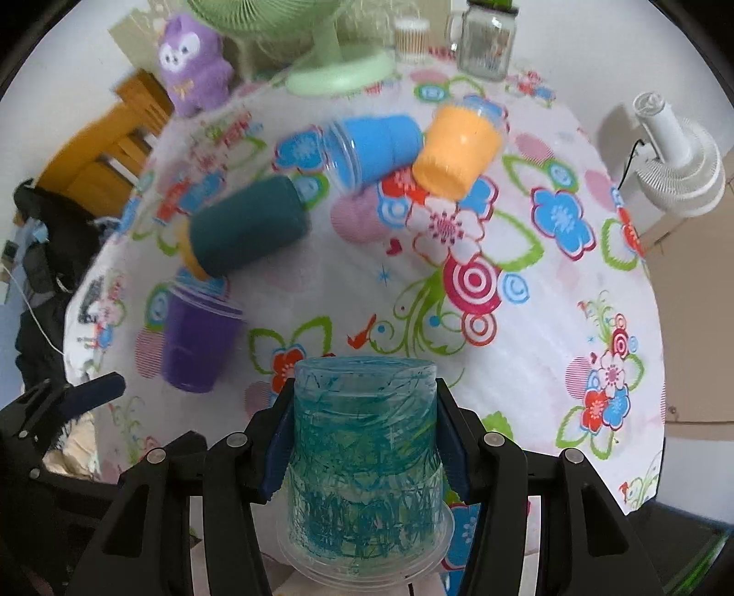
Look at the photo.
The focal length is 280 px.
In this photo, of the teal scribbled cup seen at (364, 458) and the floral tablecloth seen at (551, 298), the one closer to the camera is the teal scribbled cup.
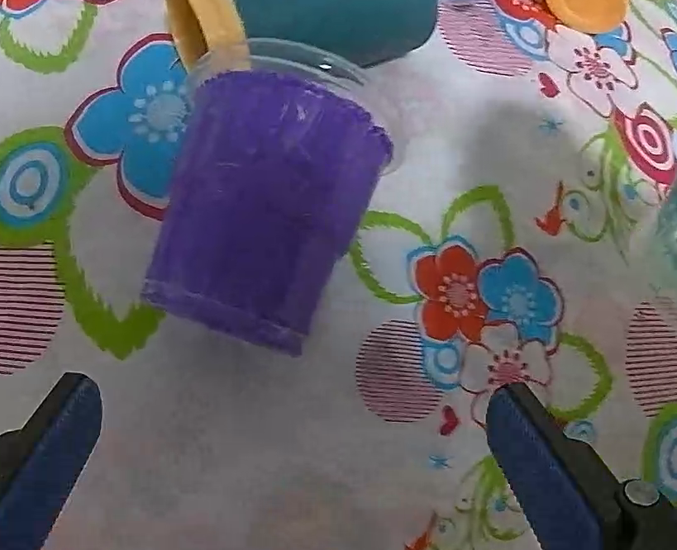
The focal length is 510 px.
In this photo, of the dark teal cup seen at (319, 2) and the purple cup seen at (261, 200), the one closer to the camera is the purple cup.
